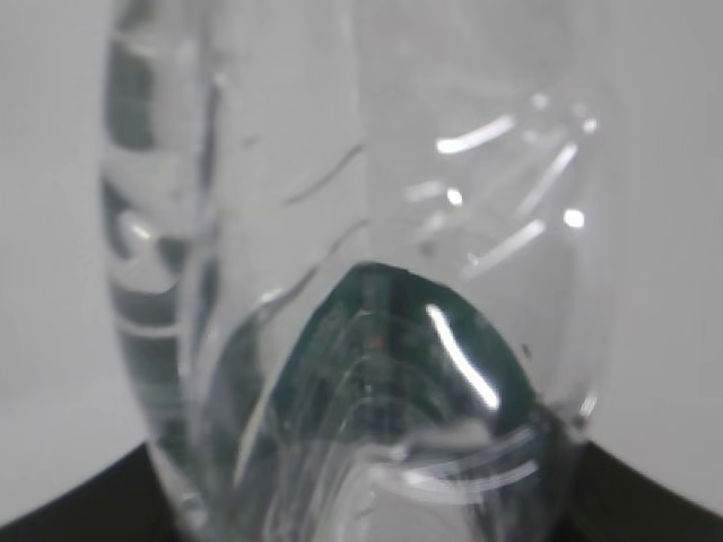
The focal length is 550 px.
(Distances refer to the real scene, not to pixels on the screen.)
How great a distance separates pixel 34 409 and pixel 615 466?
11.86 inches

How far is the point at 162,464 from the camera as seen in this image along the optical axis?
0.257ft

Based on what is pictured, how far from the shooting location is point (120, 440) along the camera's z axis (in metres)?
0.369

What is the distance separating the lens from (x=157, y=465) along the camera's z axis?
7.7 cm

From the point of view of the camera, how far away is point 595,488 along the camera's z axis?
69mm

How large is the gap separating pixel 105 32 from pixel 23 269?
0.468ft

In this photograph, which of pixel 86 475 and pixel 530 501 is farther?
pixel 86 475

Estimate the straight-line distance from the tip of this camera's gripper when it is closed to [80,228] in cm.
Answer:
25.1

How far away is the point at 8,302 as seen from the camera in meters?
0.267

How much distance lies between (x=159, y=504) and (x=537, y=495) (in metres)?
0.047

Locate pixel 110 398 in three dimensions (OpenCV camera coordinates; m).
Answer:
(-0.161, 0.094, 0.355)

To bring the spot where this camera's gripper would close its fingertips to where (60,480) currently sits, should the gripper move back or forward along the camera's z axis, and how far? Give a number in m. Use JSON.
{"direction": "forward", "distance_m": 0.191}

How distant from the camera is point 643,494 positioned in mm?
68

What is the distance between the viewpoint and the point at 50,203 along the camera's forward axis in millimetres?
290

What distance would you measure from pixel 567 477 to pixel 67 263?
300mm

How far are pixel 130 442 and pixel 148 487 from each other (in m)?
0.352

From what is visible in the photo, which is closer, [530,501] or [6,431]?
[530,501]

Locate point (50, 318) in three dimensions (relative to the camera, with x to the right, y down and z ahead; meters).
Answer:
(-0.166, 0.036, 0.296)

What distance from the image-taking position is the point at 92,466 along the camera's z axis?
341mm

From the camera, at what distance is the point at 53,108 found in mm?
286

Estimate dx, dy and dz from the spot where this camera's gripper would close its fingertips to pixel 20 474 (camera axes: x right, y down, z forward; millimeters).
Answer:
(-172, 88, 161)

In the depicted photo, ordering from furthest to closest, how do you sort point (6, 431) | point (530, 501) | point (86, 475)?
point (86, 475) → point (6, 431) → point (530, 501)

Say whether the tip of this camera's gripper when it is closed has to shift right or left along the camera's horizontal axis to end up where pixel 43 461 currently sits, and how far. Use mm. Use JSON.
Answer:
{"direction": "left", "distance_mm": 170}

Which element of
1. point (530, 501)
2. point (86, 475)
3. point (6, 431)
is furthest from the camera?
point (86, 475)

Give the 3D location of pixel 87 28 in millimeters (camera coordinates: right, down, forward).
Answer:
(-152, -122, 307)
